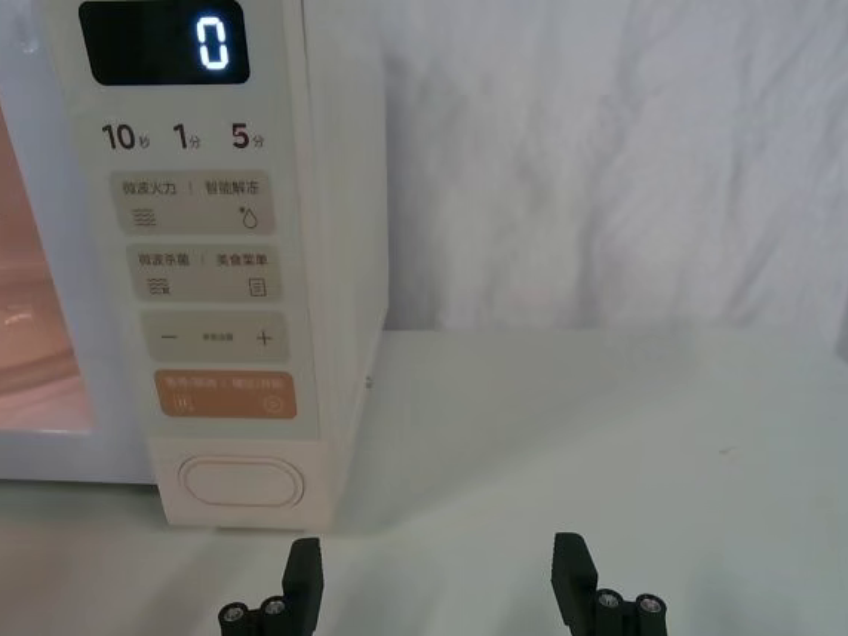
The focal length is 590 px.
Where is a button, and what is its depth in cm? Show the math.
Pixel: (243, 485)
Endpoints: (179, 480), (302, 484)
Size in pixels = √((302 - 179)² + (484 - 480)²) = 123 px
Actual size ≈ 5.7 cm
Distance = focal length × actual size / size in pixels = 590 × 5.7 / 123 = 27.3 cm
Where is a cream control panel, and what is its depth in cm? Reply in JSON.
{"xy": [203, 280], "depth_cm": 22.1}
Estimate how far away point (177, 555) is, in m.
0.28
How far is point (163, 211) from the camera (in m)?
0.21
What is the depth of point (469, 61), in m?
0.49
